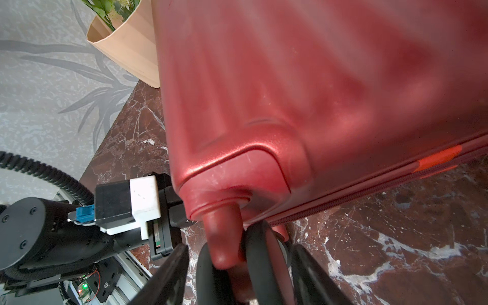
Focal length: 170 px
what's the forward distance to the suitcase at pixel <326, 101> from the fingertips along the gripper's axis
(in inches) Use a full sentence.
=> Projected onto the approach axis, the distance from the fingertips to the suitcase at pixel <326, 101> comes to 1.1 in.
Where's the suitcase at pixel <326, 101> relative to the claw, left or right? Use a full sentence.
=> In the photo, the suitcase at pixel <326, 101> is found to the right of the gripper.
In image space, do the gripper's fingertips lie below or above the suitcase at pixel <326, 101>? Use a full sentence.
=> The gripper's fingertips appear below the suitcase at pixel <326, 101> in the image.
